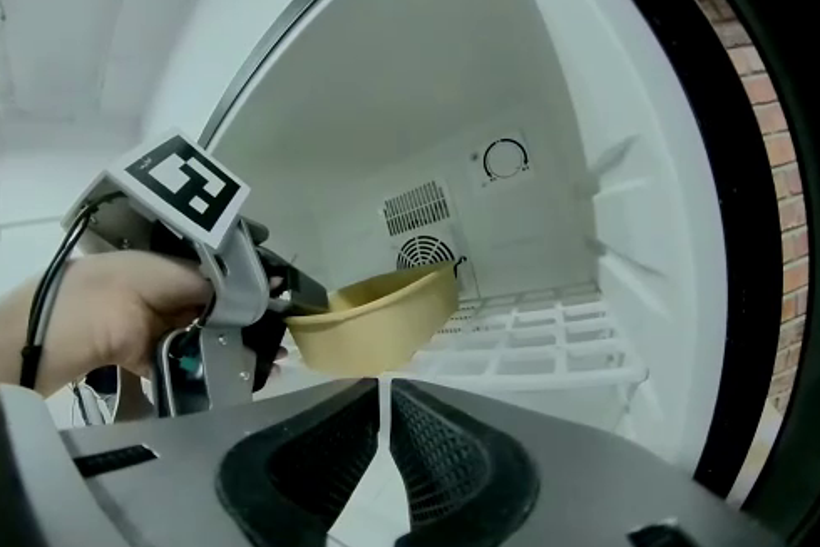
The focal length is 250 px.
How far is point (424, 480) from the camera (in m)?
0.075
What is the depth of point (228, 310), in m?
0.110
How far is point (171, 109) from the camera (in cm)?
111.6
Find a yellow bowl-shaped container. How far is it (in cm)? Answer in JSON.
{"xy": [377, 322], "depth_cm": 16.4}
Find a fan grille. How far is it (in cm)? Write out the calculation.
Location: (422, 251)
Edge pixels: (398, 255), (448, 246)
Size in the image = sqrt((448 - 398)^2 + (255 - 246)^2) = 51 px
Physical size ≈ 6.6 cm
Distance = focal length * physical size / size in the image = 250 * 6.6 / 51 = 32.4 cm
